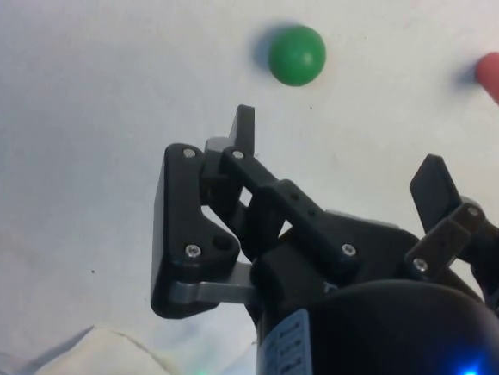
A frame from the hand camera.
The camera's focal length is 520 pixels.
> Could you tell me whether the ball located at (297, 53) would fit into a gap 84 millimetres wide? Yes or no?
yes
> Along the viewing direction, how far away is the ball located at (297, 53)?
0.38 metres.
